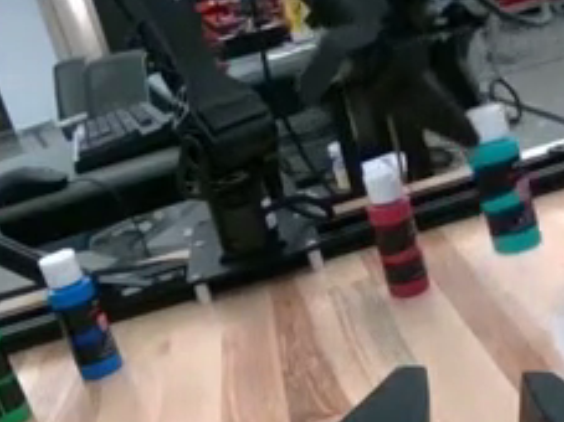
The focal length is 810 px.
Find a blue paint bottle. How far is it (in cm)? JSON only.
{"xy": [70, 296], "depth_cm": 60.6}
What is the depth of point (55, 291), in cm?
60.3
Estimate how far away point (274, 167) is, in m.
0.760
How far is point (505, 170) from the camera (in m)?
0.541
